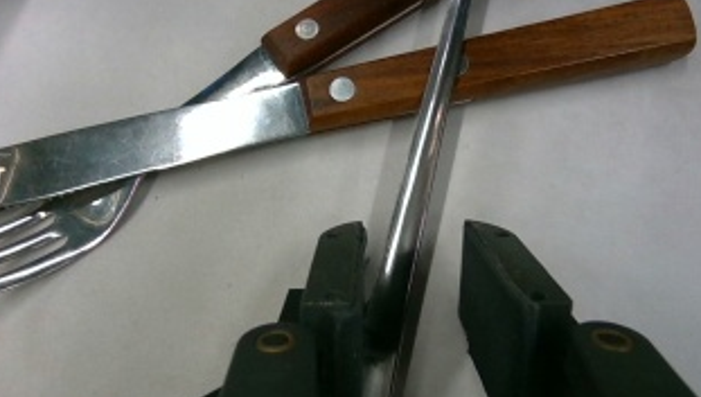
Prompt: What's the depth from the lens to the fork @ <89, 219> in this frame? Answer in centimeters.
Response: 11.9 centimeters

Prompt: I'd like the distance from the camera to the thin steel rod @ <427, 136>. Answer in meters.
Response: 0.113 meters

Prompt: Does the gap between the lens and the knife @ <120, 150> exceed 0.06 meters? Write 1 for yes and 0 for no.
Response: 1

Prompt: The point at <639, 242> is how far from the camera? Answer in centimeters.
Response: 11.1 centimeters

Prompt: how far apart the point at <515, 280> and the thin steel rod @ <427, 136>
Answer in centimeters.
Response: 4.9 centimeters

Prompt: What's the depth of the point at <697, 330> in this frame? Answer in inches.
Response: 4.1 inches

